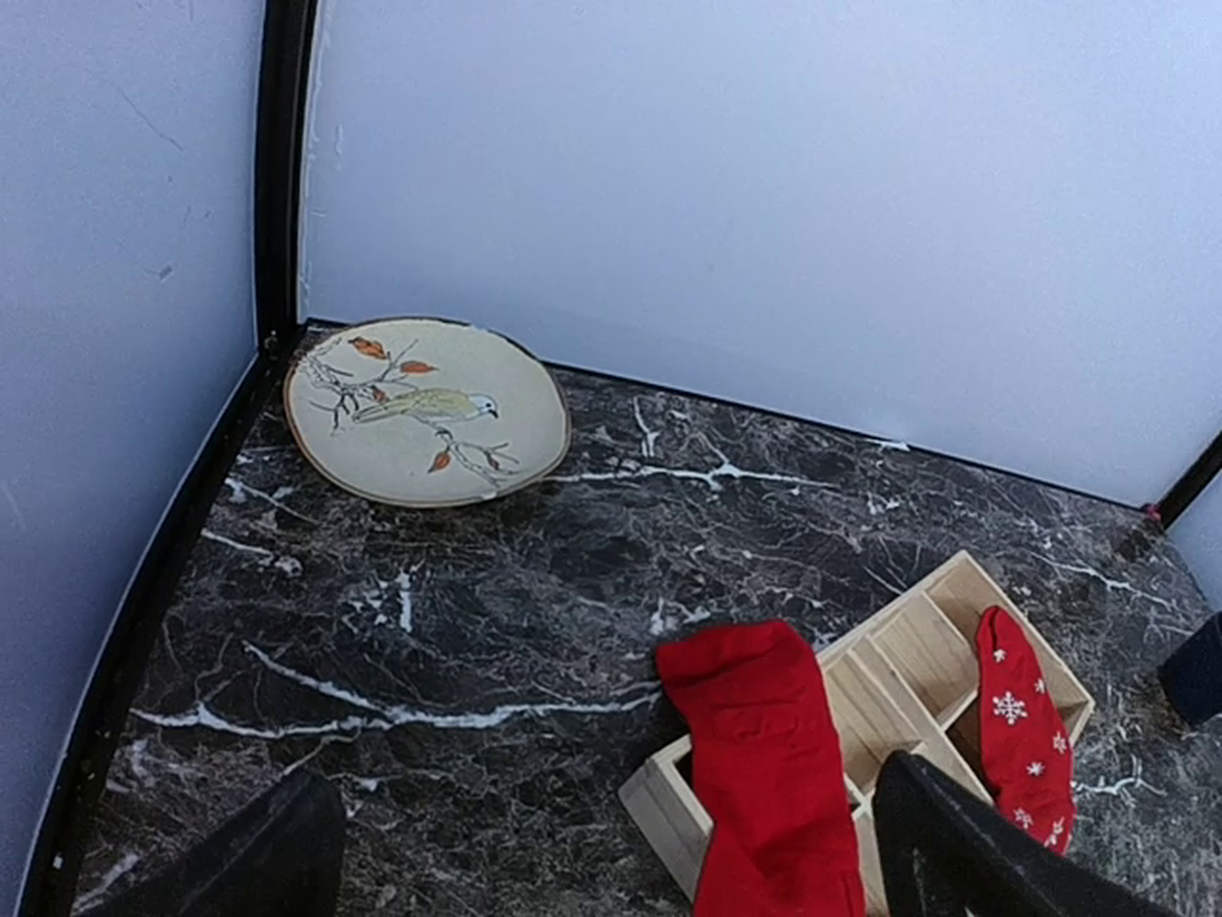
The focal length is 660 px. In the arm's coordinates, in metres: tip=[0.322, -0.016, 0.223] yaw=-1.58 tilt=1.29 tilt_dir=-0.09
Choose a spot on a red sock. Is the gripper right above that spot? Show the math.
Red sock: at (745, 682)
Where the gripper would land: below the picture
Error right in the picture ≈ 0.120 m
Error up in the picture ≈ 0.127 m
Picture right, in the arm's axes = (cos(yaw), sin(yaw)) = (cos(-1.58), sin(-1.58)) = (-0.009, -1.000)
Picture up, in the arm's axes = (-sin(yaw), cos(yaw)) = (1.000, -0.009)
Move = error right * picture right + error up * picture up = 0.120 * (-0.009, -1.000) + 0.127 * (1.000, -0.009) = (0.126, -0.121) m
New position = tip + move = (0.322, -0.016) + (0.126, -0.121) = (0.448, -0.137) m
Distance to move = sqrt(0.126^2 + (-0.121)^2) = 0.175 m
Lined up (within 0.02 m)? 0.175 >= 0.02, so no
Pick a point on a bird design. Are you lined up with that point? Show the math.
Bird design: at (434, 405)
Where the gripper would land: below the picture
Error right in the picture ≈ -0.066 m
Error up in the picture ≈ 0.337 m
Picture right, in the arm's axes = (cos(yaw), sin(yaw)) = (cos(-1.58), sin(-1.58)) = (-0.009, -1.000)
Picture up, in the arm's axes = (-sin(yaw), cos(yaw)) = (1.000, -0.009)
Move = error right * picture right + error up * picture up = -0.066 * (-0.009, -1.000) + 0.337 * (1.000, -0.009) = (0.338, 0.063) m
New position = tip + move = (0.322, -0.016) + (0.338, 0.063) = (0.660, 0.047) m
Distance to move = sqrt(0.338^2 + 0.063^2) = 0.344 m
Lined up (within 0.02 m)? 0.344 >= 0.02, so no
